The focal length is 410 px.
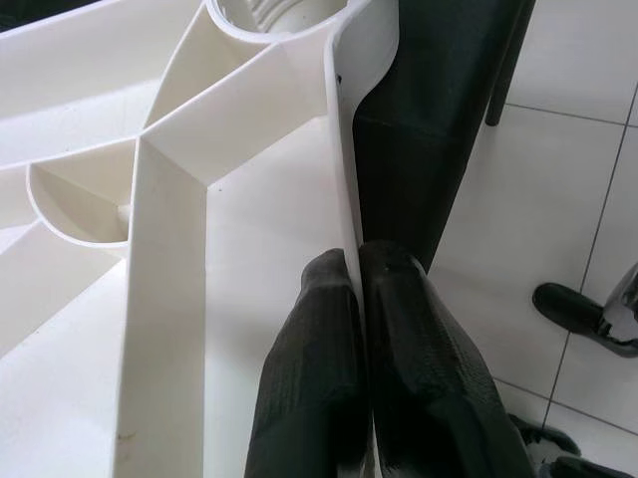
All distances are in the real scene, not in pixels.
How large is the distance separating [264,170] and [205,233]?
0.099 ft

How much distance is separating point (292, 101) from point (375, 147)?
0.032 metres

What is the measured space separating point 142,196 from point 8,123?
133 mm

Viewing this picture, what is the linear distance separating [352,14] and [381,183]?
0.052m

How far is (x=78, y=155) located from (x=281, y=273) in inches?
3.32

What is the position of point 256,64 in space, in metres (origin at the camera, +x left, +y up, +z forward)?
(0.020, 0.051, 0.118)

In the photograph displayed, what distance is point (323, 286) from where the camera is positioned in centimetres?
7.4

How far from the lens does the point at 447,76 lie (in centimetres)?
12.8

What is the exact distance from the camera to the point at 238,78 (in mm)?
120

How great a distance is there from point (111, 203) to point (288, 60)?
9.2cm

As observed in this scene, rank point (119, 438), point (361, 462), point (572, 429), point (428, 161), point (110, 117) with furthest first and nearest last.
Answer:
point (572, 429)
point (110, 117)
point (428, 161)
point (119, 438)
point (361, 462)

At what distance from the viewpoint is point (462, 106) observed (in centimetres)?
12.5

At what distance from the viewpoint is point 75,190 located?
148 millimetres

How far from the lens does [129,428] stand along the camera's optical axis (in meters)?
0.094

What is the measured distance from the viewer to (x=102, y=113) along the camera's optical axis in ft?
0.605

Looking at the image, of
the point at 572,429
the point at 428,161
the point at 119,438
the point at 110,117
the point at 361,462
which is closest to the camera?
the point at 361,462

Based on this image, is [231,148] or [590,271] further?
[590,271]

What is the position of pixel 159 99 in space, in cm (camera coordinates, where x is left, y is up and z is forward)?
(5.8, 5.0, 14.4)

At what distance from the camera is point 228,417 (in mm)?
114

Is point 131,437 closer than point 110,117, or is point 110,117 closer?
point 131,437

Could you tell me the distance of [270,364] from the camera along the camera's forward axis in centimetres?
6.6

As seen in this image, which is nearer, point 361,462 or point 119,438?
point 361,462

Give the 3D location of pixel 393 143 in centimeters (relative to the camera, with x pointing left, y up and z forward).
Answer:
(-2.2, 2.9, 12.5)
